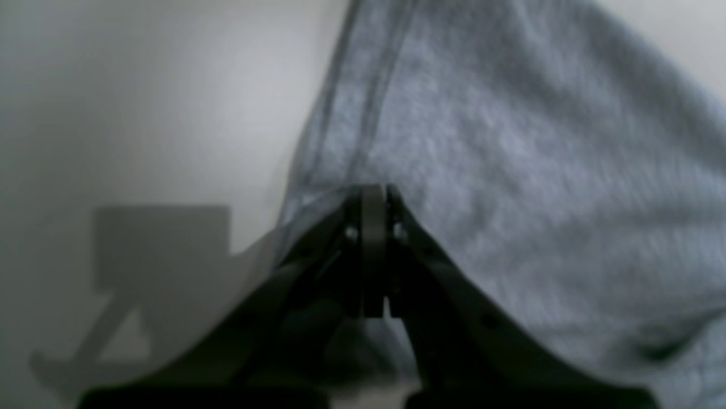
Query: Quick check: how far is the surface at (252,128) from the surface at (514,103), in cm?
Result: 11 centimetres
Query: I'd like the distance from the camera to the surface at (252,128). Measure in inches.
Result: 4 inches
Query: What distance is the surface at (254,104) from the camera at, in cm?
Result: 11 centimetres
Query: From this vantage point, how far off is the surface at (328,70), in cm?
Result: 12 centimetres
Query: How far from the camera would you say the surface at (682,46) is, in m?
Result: 0.13 metres
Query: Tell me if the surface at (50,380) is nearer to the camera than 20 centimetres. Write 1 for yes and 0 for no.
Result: 1
